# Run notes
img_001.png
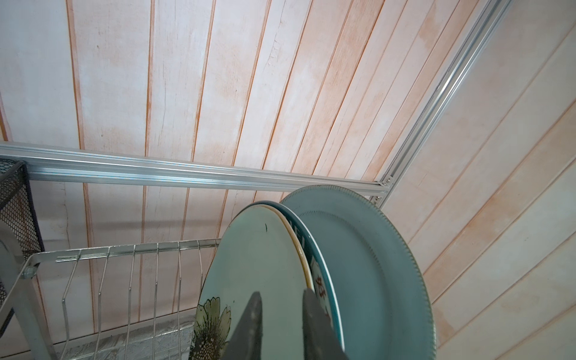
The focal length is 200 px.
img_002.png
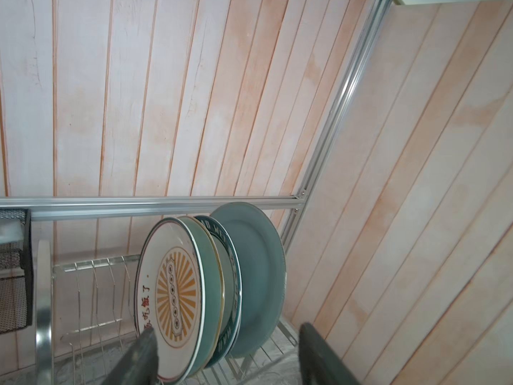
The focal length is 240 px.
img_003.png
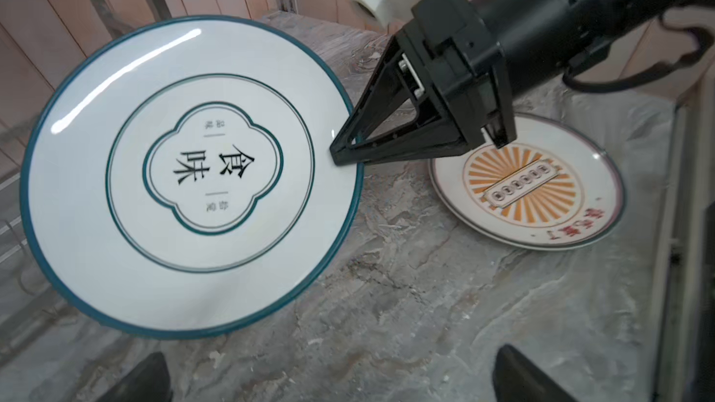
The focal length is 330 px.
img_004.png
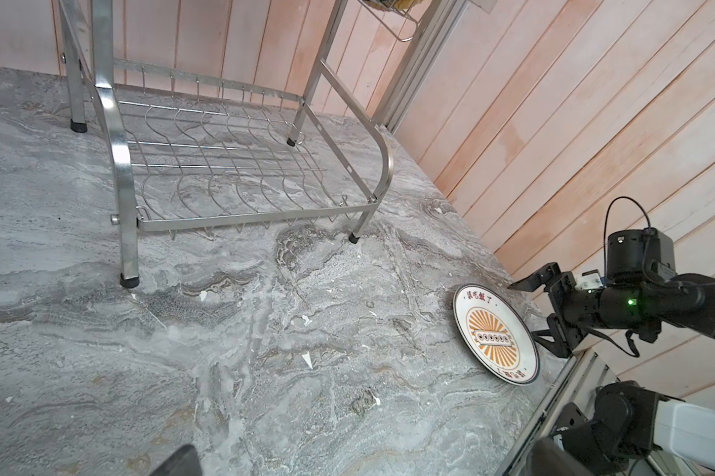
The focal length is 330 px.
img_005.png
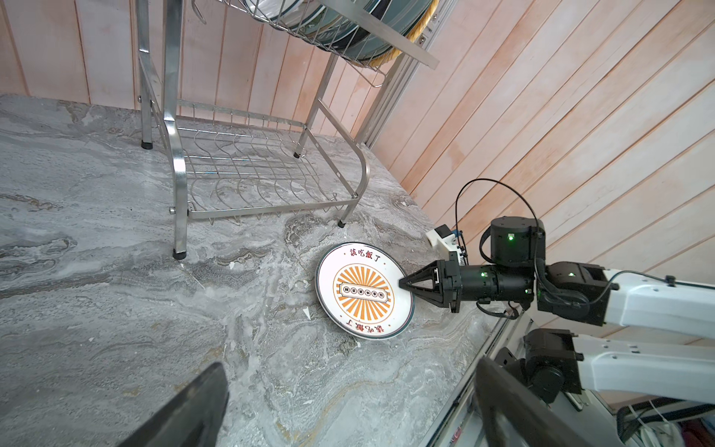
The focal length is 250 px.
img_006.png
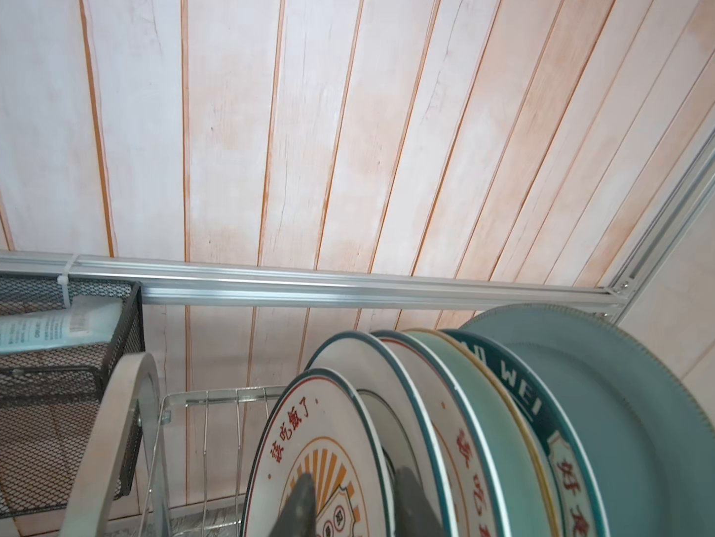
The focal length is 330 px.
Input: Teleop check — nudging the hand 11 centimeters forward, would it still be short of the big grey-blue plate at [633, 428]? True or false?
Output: False
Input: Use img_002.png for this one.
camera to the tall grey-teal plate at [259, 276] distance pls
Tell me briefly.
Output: 35.8 centimeters from the camera.
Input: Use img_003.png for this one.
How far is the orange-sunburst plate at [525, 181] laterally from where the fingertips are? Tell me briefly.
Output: Approximately 20.9 centimeters right.
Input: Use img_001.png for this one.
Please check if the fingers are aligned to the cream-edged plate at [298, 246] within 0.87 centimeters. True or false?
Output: False
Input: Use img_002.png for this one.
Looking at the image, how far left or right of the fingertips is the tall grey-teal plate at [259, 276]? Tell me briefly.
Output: Looks like 5.0 centimeters right.
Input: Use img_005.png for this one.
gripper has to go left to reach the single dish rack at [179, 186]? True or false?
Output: True
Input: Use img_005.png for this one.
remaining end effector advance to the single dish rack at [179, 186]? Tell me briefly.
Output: 21.2 centimeters in the pointing direction.
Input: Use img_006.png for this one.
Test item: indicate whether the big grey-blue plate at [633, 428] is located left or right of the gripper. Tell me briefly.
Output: Right.
